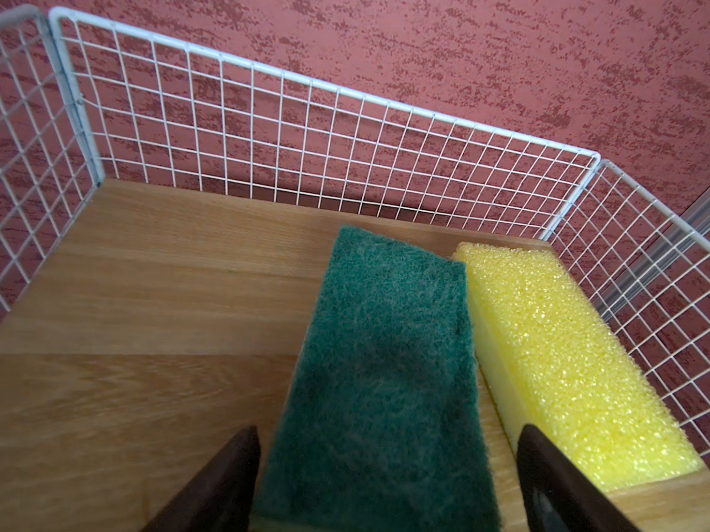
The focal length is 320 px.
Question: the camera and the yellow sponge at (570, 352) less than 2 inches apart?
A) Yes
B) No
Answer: B

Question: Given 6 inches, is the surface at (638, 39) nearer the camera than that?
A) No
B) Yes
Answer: A

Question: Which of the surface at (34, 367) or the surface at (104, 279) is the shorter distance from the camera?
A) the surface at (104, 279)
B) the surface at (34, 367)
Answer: B

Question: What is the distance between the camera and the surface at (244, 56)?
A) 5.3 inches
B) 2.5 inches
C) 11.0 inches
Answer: C

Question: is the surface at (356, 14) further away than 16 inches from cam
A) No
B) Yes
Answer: A

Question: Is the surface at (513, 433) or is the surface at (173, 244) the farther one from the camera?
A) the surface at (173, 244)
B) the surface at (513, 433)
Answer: A

